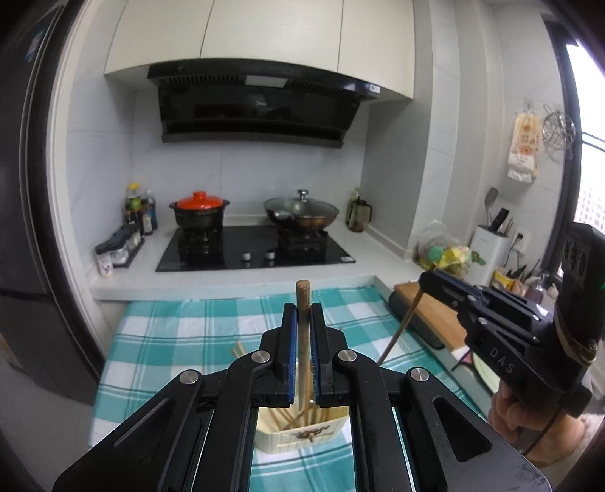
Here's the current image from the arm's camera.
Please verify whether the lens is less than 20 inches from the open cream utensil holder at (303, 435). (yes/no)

Yes.

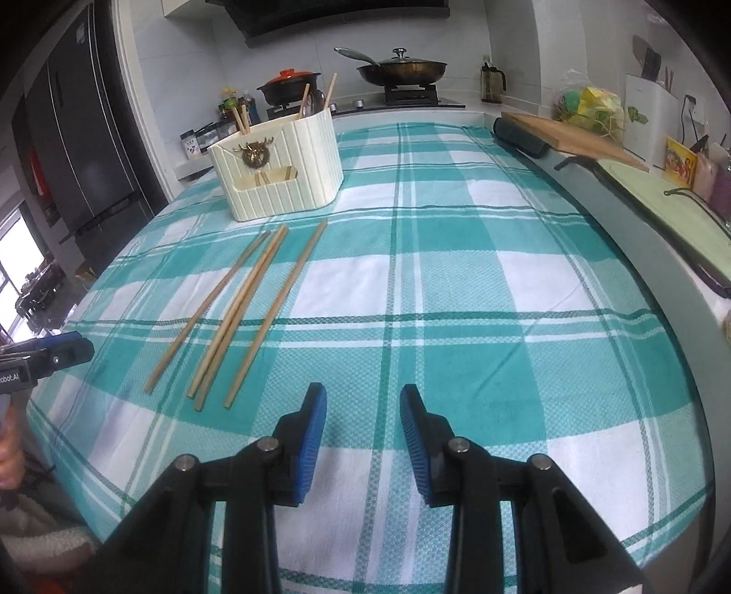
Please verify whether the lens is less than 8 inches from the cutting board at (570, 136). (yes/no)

No.

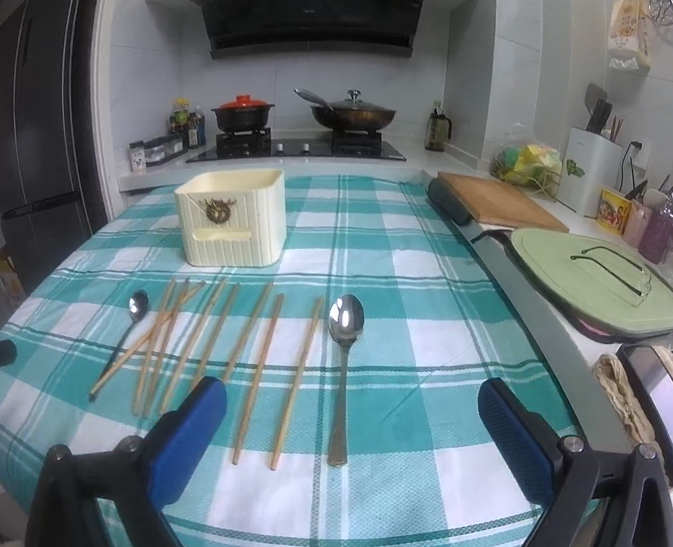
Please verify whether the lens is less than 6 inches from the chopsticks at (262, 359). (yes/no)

No.

